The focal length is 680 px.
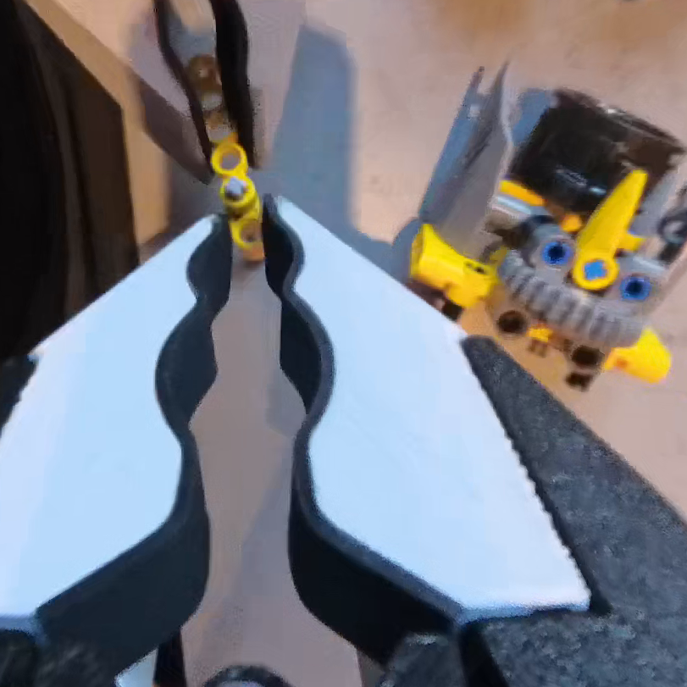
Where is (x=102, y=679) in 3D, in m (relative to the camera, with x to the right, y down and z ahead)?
(-0.021, 0.028, 0.058)

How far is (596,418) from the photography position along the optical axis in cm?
18.9

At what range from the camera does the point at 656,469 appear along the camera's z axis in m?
0.192

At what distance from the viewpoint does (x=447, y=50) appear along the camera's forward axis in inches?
6.78

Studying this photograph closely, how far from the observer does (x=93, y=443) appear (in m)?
0.078

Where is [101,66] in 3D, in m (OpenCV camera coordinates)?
(-0.047, -0.054, 0.123)

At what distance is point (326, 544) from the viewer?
7.3cm

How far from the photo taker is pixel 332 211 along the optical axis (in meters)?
0.177

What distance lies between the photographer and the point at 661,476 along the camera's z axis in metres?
0.193

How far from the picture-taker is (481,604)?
0.069 metres

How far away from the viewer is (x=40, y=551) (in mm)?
67
